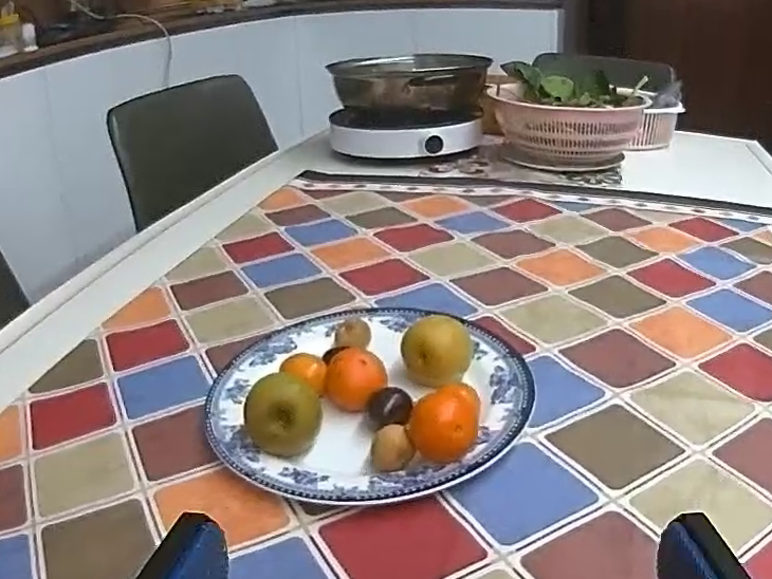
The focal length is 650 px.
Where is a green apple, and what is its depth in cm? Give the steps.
Position in the image: (282, 410)
Endpoints: (264, 451), (300, 380)
Apparent size = √((300 − 264)² + (451 − 380)²) = 80 px
Actual size ≈ 4.7 cm
Depth = focal length × actual size / apparent size = 650 × 4.7 / 80 = 38.2 cm
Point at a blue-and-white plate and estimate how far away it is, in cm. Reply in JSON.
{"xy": [335, 471], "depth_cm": 37.1}
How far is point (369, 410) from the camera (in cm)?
40.1
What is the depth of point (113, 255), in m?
0.69
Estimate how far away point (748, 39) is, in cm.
210.7
